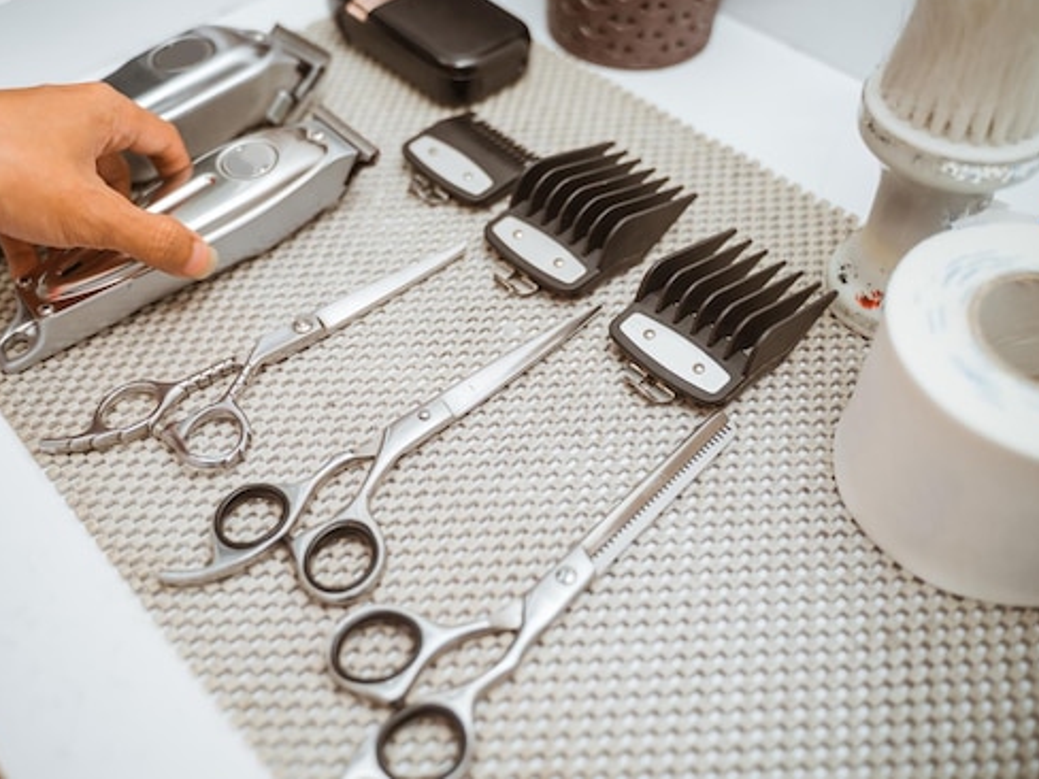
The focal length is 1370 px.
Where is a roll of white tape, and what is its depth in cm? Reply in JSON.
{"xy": [971, 416], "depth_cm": 33.4}
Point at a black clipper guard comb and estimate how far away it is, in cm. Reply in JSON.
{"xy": [712, 322], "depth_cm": 41.6}
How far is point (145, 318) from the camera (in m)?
0.441
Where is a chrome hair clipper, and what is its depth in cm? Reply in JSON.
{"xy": [192, 103], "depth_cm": 46.5}
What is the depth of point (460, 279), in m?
0.452
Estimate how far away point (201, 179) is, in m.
0.446
